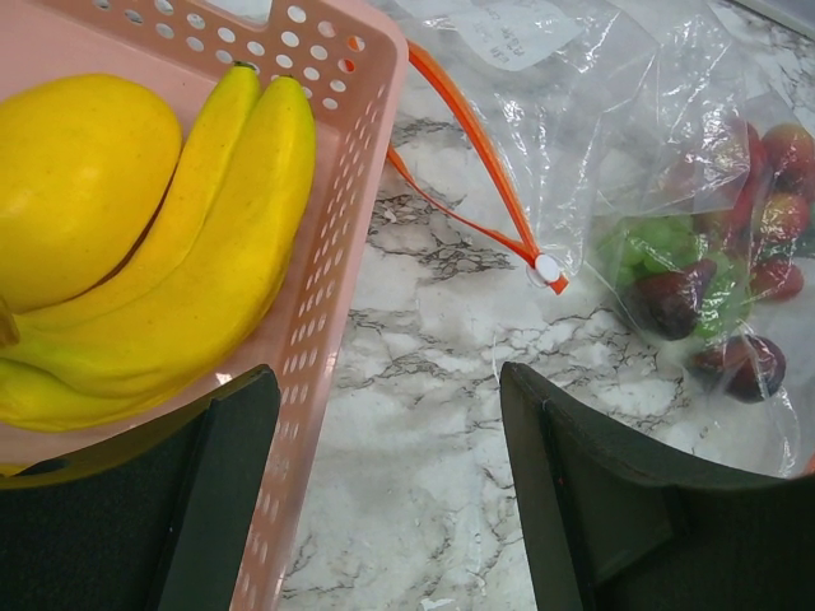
If I tell someone standing where the camera is to look left of the orange strip at (499, 173) to find the lemon at (70, 178), is that correct advice?

Yes

Drawing a vertical divider line midway between the orange strip at (499, 173) and the lemon at (70, 178), which side of it is the orange strip at (499, 173) on, left or right?

Right

